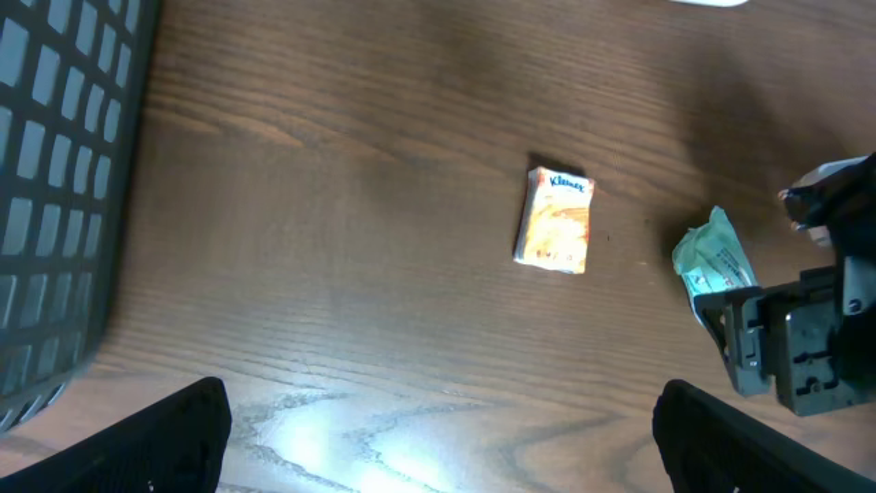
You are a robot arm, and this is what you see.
(1) Need to know: does aligning with the teal packet require a leftward move of the jaws?
Solution: nope
(2) Quick check: fingertips to the teal packet, along the approach axis, how far? I need it in m.
Solution: 0.225 m
